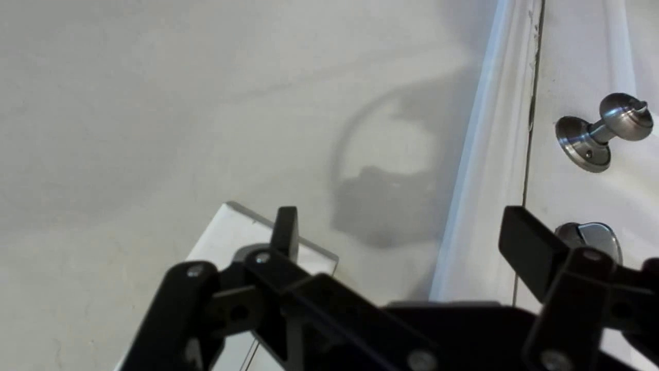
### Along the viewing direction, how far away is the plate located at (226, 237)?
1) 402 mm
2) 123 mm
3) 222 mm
3

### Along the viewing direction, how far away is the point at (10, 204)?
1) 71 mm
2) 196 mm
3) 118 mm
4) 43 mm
2

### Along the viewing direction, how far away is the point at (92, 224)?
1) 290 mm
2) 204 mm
2

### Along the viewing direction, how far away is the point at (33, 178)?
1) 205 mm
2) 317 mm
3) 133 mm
1

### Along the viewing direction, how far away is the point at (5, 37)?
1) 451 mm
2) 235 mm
2

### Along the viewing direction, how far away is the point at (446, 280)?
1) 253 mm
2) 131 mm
1

